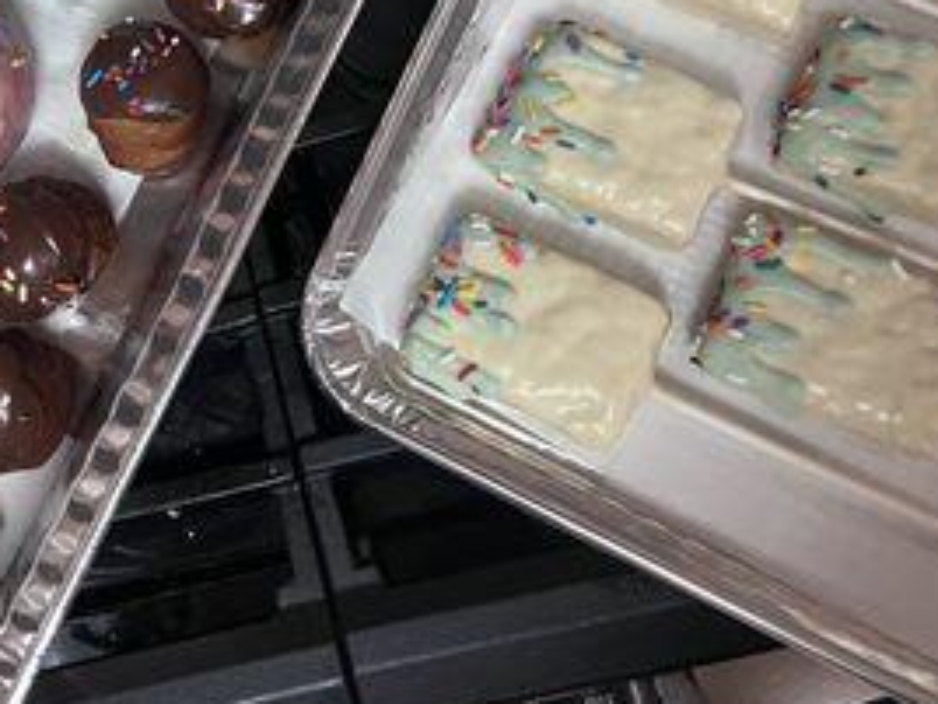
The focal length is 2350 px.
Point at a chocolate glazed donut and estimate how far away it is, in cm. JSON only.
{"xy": [145, 96], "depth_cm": 75.1}
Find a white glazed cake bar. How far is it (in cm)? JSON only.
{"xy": [841, 334], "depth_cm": 69.9}
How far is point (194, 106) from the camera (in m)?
0.758
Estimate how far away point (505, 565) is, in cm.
70.6
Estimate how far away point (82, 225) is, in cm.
76.2
